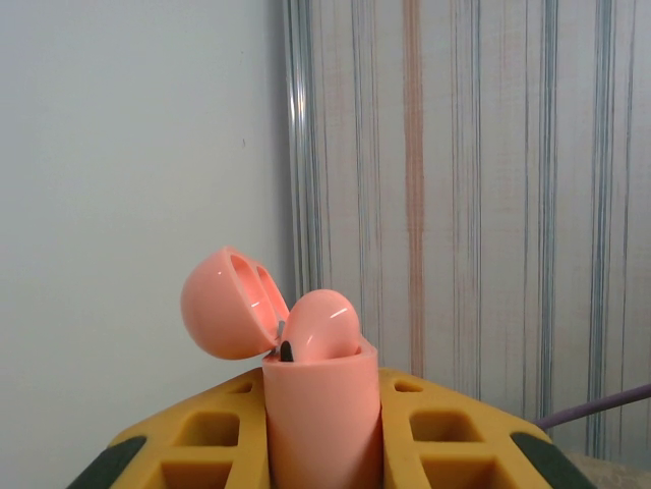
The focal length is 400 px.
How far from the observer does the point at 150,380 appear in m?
0.65

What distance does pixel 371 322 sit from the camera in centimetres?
85.3

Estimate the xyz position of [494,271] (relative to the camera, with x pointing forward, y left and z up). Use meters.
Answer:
(0.710, -0.309, -0.048)

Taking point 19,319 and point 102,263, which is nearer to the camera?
point 19,319

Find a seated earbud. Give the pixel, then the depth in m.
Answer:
[323, 324], 0.070 m

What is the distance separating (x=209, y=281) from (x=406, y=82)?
30.23 inches

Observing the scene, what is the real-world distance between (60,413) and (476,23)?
88.1cm

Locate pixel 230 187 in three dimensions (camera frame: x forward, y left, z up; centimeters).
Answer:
(79.5, 18.3, 11.2)

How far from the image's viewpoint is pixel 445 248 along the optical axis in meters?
0.75

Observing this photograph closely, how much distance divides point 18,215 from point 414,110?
2.126 feet

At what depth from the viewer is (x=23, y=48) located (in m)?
0.49

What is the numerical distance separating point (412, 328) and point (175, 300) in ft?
1.50

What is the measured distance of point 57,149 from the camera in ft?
1.72

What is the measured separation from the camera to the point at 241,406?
2.95 inches

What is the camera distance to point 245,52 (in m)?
0.82

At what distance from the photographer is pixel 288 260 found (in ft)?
3.17

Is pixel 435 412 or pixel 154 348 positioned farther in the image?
pixel 154 348

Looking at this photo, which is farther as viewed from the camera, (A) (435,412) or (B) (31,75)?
(B) (31,75)

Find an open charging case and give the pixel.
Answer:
(317, 408)
